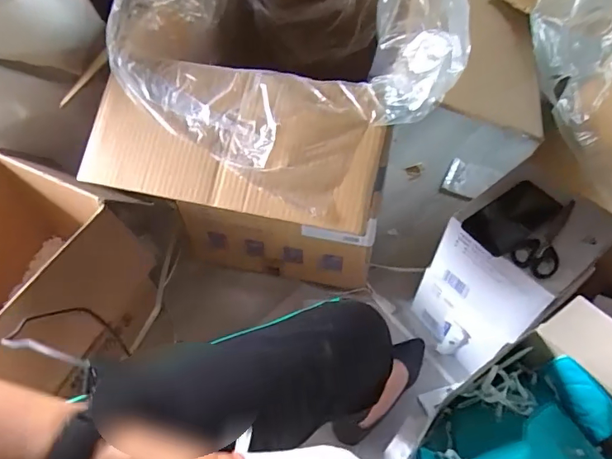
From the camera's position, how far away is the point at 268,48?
1010mm

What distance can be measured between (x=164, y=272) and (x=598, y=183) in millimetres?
848

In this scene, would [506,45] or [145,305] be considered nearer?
[145,305]

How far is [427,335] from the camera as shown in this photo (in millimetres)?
1014

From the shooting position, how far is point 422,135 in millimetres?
1355

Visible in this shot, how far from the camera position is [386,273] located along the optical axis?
44.06 inches

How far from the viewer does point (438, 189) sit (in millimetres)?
1244

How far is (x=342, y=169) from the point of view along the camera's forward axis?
58.0cm

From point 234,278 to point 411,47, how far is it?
660mm

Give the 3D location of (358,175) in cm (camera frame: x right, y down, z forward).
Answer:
(6.3, -6.6, 57.1)

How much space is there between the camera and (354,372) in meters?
0.499

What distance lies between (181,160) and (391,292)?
680 mm

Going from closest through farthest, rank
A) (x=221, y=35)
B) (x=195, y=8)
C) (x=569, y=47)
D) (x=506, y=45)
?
(x=569, y=47), (x=195, y=8), (x=221, y=35), (x=506, y=45)

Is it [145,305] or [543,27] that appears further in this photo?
[145,305]

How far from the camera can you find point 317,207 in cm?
57.5

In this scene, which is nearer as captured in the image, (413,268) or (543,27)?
(543,27)

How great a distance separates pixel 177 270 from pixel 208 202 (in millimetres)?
520

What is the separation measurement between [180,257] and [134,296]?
0.805 feet

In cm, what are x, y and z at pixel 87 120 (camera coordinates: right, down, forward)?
(-40.3, -20.2, 85.8)

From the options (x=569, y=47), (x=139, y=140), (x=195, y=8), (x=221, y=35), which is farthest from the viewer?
(x=221, y=35)

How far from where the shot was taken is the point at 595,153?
646 millimetres

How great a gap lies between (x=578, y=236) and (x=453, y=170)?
1.990ft

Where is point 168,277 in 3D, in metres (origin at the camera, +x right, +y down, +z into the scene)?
(-0.313, 0.110, 1.060)
